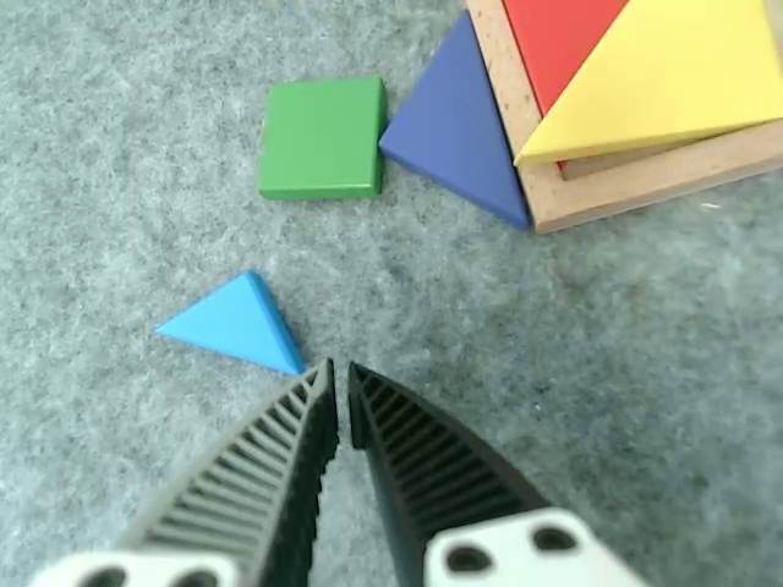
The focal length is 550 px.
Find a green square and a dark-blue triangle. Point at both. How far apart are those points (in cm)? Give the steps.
Green square: at (321, 137), depth ~ 17.5 cm
Dark-blue triangle: at (459, 129), depth ~ 16.4 cm
Difference in the image plane ~ 4.2 cm
Depth difference = 17.5 - 16.4 = 1.1 cm
Straight-line distance = sqrt(difference in the image plane**2 + depth difference**2) = sqrt(4.2**2 + 1.1**2) = 4.3 cm
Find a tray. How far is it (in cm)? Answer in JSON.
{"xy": [636, 184], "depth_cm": 14.7}
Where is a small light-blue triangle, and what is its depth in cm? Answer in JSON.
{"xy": [239, 323], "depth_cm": 17.2}
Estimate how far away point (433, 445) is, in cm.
10.0
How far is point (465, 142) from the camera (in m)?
0.163
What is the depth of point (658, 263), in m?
0.155
